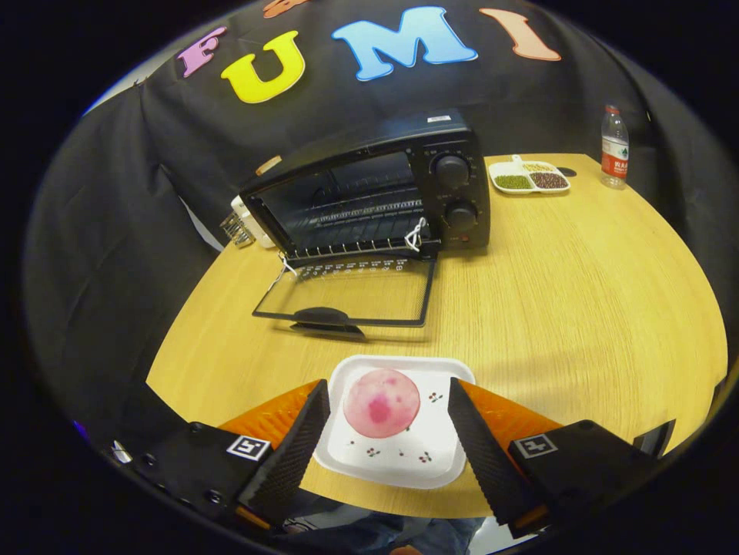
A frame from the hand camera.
Tell me the distance from the viewpoint to the point at [176, 306].
1) 109.5 cm 2) 43.2 cm 3) 68.8 cm
Answer:
3) 68.8 cm
Estimate the camera's range to the round wooden table at [570, 308].
1) 91.3 cm 2) 43.8 cm 3) 21.0 cm 4) 10.1 cm
Answer:
3) 21.0 cm
So which is further, the round pink bun at [380, 402] or the white square tray at [397, 455]?
1) the white square tray 2) the round pink bun
Answer:
2) the round pink bun
the point at [262, 368] further than 10 cm from cam
1) Yes 2) No
Answer:
1) Yes
How far back from the lens is the point at [583, 306]?
1) 9.9 cm 2) 20.3 cm 3) 41.7 cm
Answer:
2) 20.3 cm
